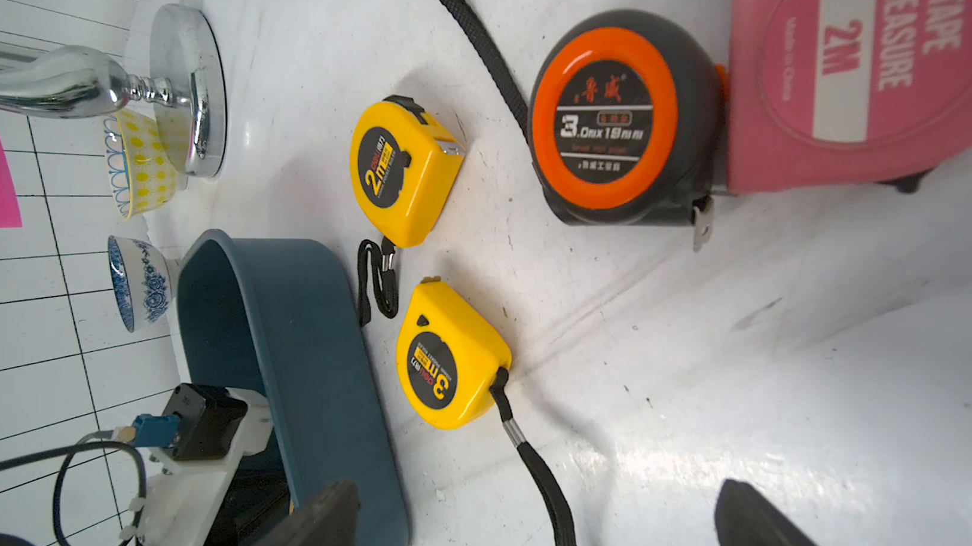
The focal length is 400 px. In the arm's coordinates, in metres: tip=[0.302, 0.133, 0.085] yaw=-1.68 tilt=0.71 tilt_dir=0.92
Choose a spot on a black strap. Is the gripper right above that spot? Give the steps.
Black strap: at (555, 512)
Going straight down, the gripper lands at: (652, 399)
Offset right in the image ≈ -0.029 m
Offset up in the image ≈ -0.043 m
Image right, in the arm's axes = (cos(yaw), sin(yaw)) = (cos(-1.68), sin(-1.68)) = (-0.109, -0.994)
Image up, in the arm's axes = (-sin(yaw), cos(yaw)) = (0.994, -0.109)
Move = offset right × image right + offset up × image up = -0.029 × (-0.109, -0.994) + (-0.043) × (0.994, -0.109) = (-0.040, 0.034) m
Target = tip + move = (0.302, 0.133) + (-0.040, 0.034) = (0.262, 0.167) m
Distance to move = √((-0.040)² + 0.034²) = 0.052 m
Lined up (within 0.02 m)? 0.052 ≥ 0.02, so no
